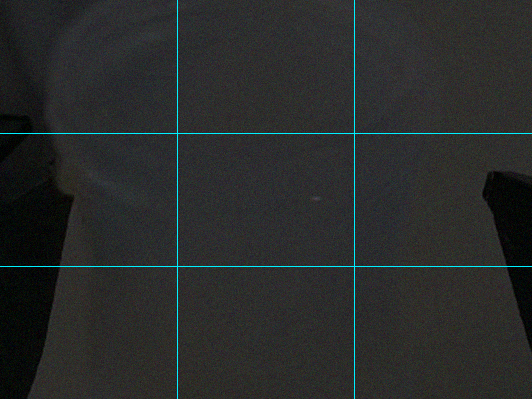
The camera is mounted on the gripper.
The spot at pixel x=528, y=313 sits 0.094 meters from the camera.
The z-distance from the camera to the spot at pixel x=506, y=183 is 0.100 meters.
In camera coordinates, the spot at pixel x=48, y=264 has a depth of 0.087 meters.
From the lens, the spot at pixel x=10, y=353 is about 0.074 meters away.
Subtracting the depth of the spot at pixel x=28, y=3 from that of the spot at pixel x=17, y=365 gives -0.808 meters.
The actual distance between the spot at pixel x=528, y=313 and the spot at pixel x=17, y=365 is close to 0.072 meters.
